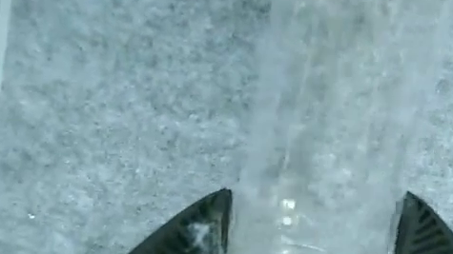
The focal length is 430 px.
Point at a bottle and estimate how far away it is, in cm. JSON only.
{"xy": [349, 53], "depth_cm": 13.9}
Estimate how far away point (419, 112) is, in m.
0.146
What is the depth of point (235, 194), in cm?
15.6
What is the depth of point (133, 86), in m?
0.142
